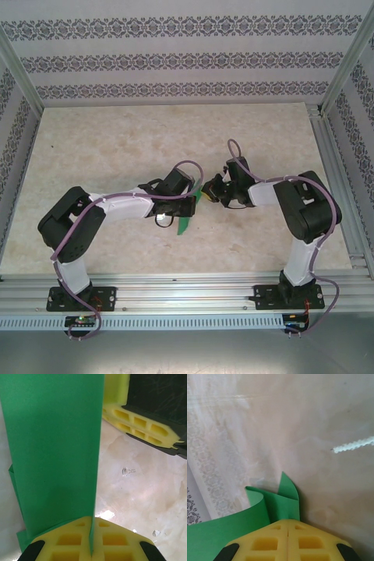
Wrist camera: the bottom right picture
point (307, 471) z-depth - 0.07 m
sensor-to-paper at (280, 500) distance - 0.09 m
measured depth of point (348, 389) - 0.05 m
